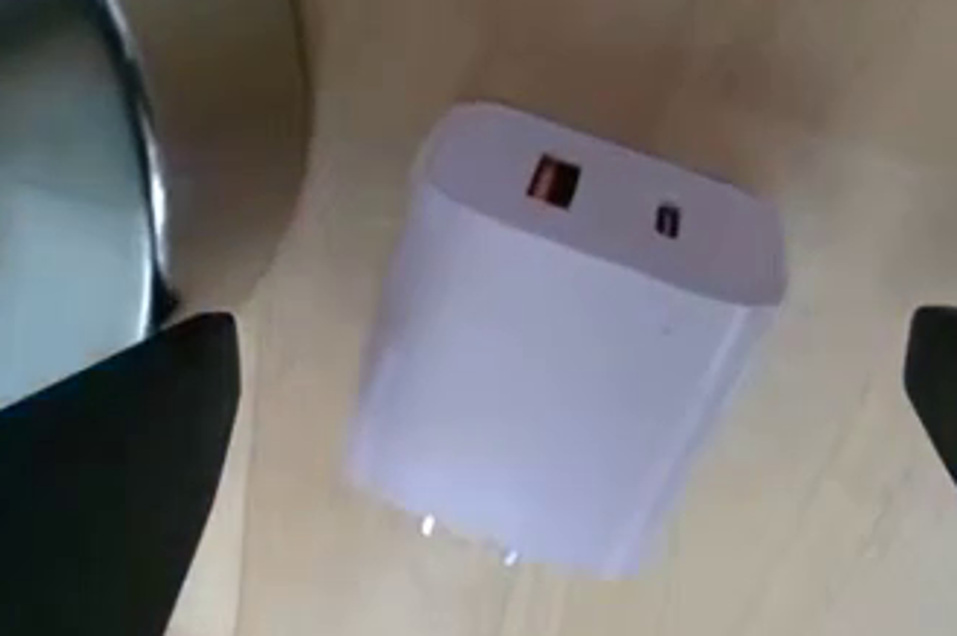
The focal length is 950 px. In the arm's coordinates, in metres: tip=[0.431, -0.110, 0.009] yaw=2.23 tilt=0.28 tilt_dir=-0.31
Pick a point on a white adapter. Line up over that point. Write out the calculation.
White adapter: at (587, 272)
Going straight down, the gripper lands at: (587, 354)
Error right in the image ≈ 0.000 m
Error up in the image ≈ 0.016 m
Image right, in the arm's axes = (cos(yaw), sin(yaw)) = (cos(2.23), sin(2.23)) = (-0.612, 0.790)
Image up, in the arm's axes = (-sin(yaw), cos(yaw)) = (-0.790, -0.612)
Move = error right · image right + error up · image up = 0.000 · (-0.612, 0.790) + 0.016 · (-0.790, -0.612) = (-0.013, -0.010) m
Goal = tip + move = (0.431, -0.110) + (-0.013, -0.010) = (0.418, -0.120) m
Distance to move = √((-0.013)² + (-0.010)²) = 0.016 m
Lined up before the move (within 0.02 m)? 0.016 < 0.02, so yes
